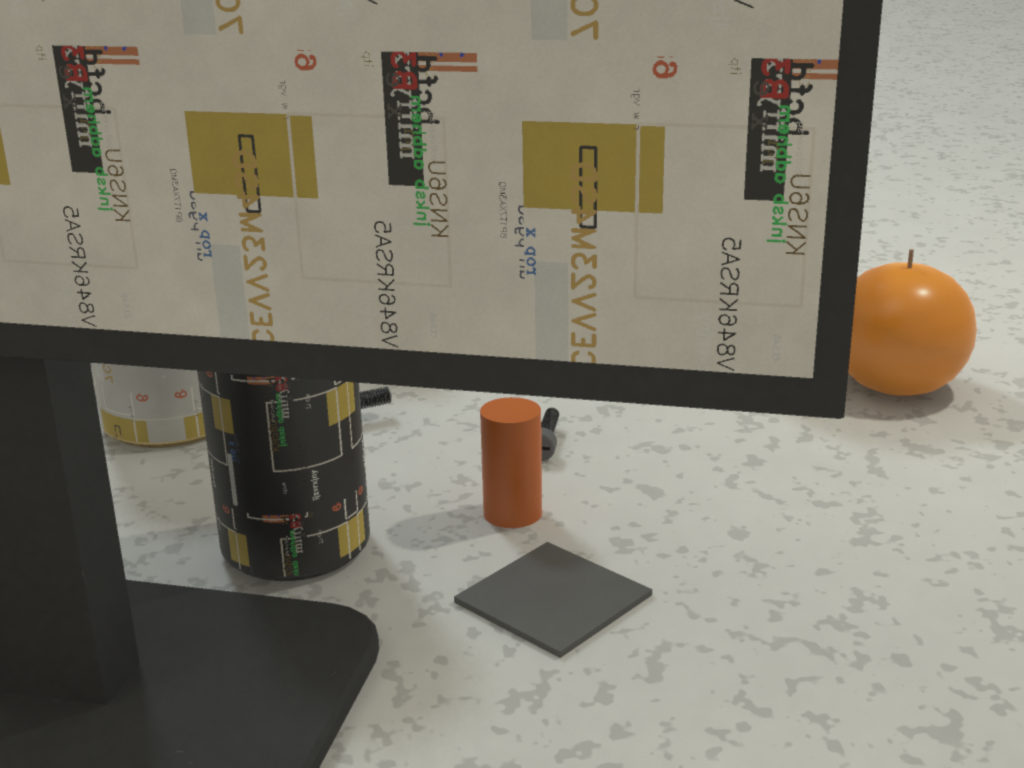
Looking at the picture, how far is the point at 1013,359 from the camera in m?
0.755

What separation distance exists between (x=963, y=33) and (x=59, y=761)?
1715 mm

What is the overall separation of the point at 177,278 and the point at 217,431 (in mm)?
165

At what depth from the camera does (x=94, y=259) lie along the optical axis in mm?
376

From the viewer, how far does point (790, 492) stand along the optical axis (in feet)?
2.014

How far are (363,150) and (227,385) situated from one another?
0.641ft

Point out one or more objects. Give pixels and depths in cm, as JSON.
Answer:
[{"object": "tile", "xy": [553, 598], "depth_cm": 53.0}]

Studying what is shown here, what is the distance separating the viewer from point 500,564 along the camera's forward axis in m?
0.560

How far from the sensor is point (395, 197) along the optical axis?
347mm

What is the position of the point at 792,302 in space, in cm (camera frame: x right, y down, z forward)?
(7.3, -2.1, 33.5)

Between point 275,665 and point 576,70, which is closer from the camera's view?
point 576,70

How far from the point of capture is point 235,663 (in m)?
0.482

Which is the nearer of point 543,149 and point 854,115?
point 854,115

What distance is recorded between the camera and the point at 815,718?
18.17 inches

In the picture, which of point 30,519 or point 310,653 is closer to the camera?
point 30,519

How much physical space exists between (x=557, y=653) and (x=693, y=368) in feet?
0.613

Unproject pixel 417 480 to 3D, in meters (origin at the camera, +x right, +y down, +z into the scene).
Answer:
(-0.046, 0.047, 0.632)

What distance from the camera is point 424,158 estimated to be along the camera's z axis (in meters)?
0.341
